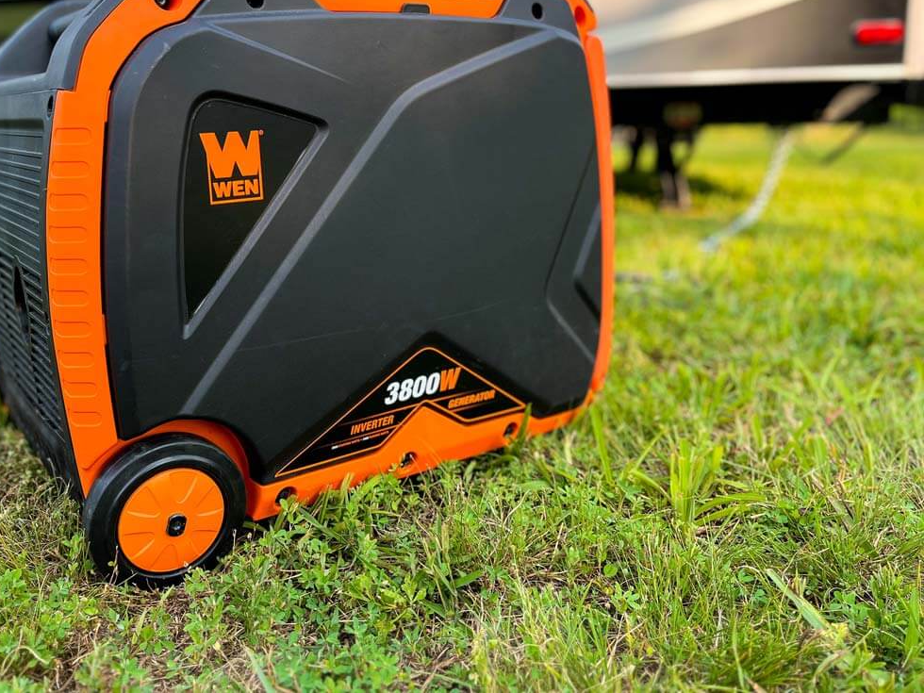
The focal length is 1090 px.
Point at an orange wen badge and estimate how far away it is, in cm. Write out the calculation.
Position in the image: (234, 167)
Edges: (229, 131), (239, 202)
Size in the image = √((239 - 229)² + (202 - 131)²) = 72 px
Real size ≈ 6.2 cm
Depth = focal length × real size / size in the image = 1090 × 6.2 / 72 = 93.9 cm
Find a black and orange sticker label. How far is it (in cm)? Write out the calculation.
Position in the image: (403, 403)
Edges: (275, 472), (484, 377)
Size in the image = √((484 - 275)² + (472 - 377)²) = 230 px
Real size ≈ 22.5 cm
Depth = focal length × real size / size in the image = 1090 × 22.5 / 230 = 106.6 cm
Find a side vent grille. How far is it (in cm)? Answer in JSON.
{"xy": [17, 267], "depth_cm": 103.2}
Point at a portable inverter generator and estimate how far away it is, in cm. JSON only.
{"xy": [287, 235], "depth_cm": 96.9}
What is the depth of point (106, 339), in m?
0.918
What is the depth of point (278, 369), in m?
0.988
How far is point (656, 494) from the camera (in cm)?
107.4
